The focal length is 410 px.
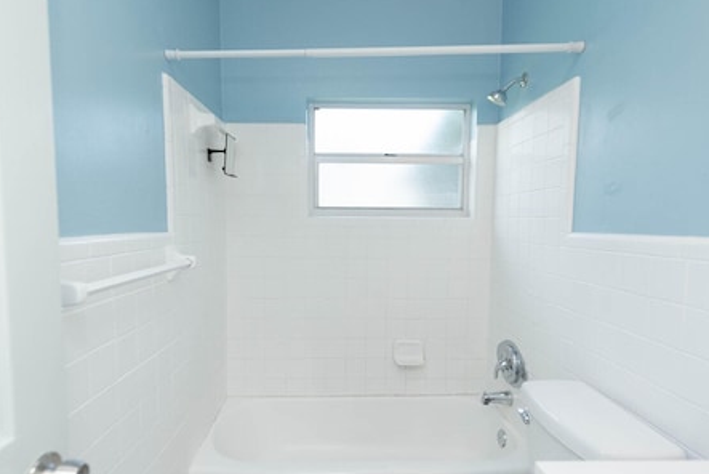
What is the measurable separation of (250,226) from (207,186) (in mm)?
406

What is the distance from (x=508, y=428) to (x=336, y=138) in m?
1.70

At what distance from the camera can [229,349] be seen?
7.27 ft

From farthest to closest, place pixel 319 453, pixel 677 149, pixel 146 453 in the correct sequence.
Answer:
pixel 319 453 → pixel 146 453 → pixel 677 149

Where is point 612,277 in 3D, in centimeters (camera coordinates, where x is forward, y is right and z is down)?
(122, 75, 12)

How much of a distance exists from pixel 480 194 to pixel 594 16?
39.1 inches

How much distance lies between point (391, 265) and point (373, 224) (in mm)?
239

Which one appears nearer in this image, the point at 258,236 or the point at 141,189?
the point at 141,189

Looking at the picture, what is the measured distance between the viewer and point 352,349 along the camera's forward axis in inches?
88.1

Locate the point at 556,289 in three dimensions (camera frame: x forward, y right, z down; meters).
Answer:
(1.54, 0.75, 0.20)

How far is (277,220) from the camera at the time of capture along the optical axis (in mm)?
2224

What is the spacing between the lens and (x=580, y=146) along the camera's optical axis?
56.7 inches

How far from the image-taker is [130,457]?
1.14 metres

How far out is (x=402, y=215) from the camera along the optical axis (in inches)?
89.5

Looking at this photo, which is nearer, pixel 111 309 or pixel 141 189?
pixel 111 309

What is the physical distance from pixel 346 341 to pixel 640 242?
1.50 meters

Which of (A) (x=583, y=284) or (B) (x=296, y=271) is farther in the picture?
(B) (x=296, y=271)

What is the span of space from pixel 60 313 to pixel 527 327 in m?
1.69

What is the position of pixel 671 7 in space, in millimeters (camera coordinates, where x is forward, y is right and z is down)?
(1059, 779, -562)

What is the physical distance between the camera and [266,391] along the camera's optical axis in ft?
7.27

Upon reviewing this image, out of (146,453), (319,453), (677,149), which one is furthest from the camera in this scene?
(319,453)

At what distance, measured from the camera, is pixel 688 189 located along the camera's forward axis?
38.7 inches

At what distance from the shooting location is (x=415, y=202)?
92.6 inches
